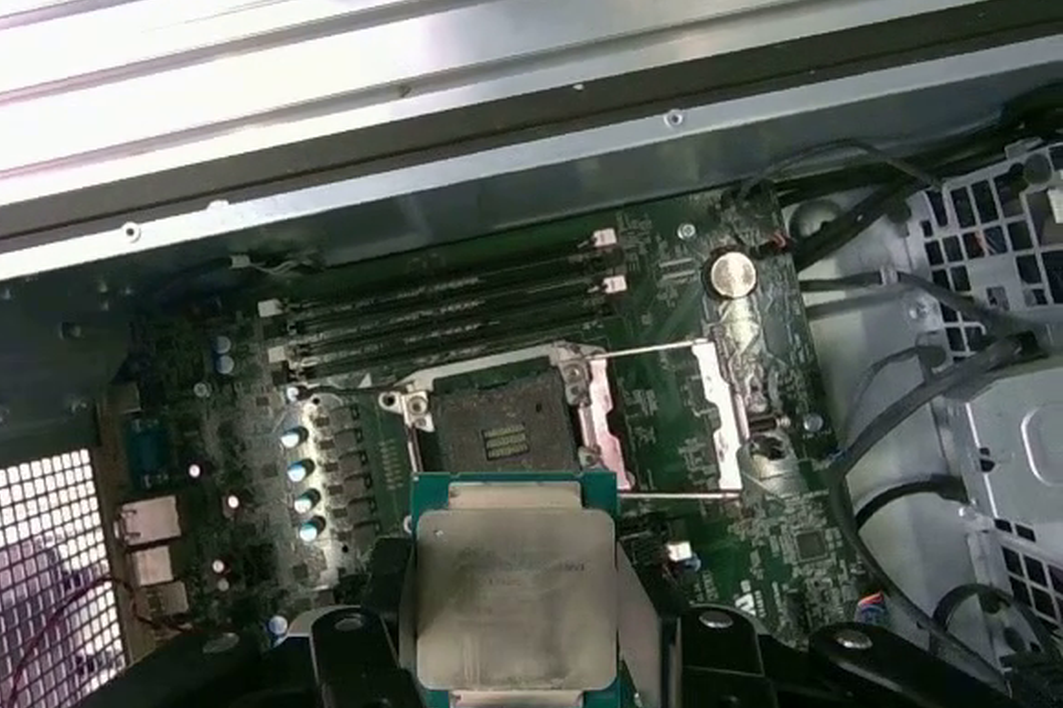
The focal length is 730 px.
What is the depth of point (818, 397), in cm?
31.7
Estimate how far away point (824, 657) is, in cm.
10.4
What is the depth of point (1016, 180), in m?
0.266
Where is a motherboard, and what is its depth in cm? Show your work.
Location: (690, 408)
Edge pixels: (119, 517), (824, 406)
Apparent size = √((824 - 119)² + (517 - 406)²) = 714 px
True size ≈ 30.2 cm
Depth = focal length × true size / apparent size = 730 × 30.2 / 714 = 30.9 cm
